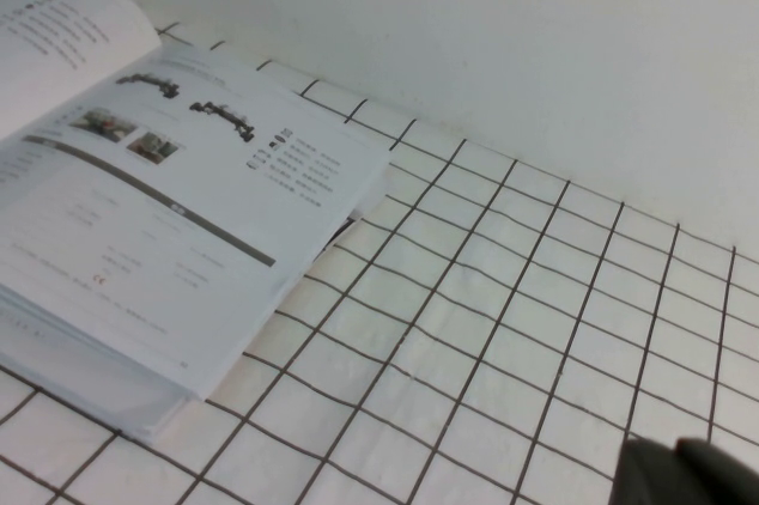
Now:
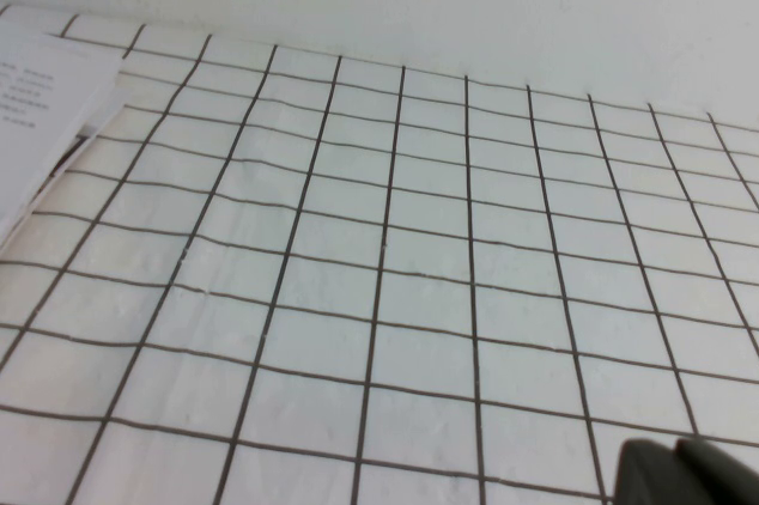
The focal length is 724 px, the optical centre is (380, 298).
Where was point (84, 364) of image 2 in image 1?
[317, 411]
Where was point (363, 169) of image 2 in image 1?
[560, 296]
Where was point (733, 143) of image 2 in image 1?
out of view
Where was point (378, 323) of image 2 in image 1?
[538, 443]
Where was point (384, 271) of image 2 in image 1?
[554, 397]
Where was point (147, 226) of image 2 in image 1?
[381, 307]
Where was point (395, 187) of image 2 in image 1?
[583, 320]
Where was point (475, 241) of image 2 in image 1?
[641, 391]
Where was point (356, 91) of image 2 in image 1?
[573, 219]
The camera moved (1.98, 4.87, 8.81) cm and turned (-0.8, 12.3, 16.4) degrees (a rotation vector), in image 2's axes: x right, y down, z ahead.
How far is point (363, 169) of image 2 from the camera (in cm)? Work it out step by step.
Match in image 1: (560, 296)
Lens distortion: small
Corrected for the turn = (560, 296) rotated by (0.8, -12.3, -16.4) degrees = (394, 259)
Parallax in y = 259 − 169 = 90 px
Pixels from centre = 259 − 298 = -39 px
Depth = (focal length × move down − pixels from centre × move ahead) ÷ parallax = (724 × 4.87 − (-39) × 8.81) ÷ 90 = (3525.88 − (-343.59)) ÷ 90 = 3869.47 ÷ 90 = 43.0 cm
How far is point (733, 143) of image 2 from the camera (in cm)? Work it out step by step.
Match in image 1: out of view, so can't triangulate
Depth ≈ 53.3 cm
